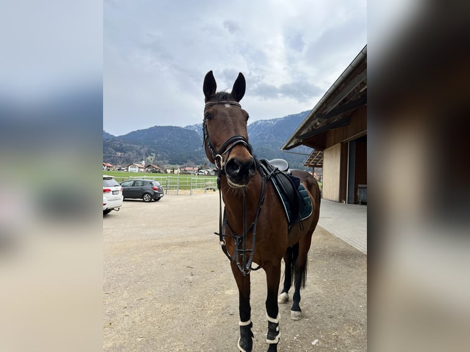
Could a parallel gripper set to 4 cm close around the white leg wrap at pixel <277, 329>? Answer yes or no. no
Actual length of the white leg wrap at pixel <277, 329>, please. Measure in cm. Round it. approximately 23 cm
Estimate depth: the white leg wrap at pixel <277, 329>. Measure in cm. Round it. approximately 221 cm
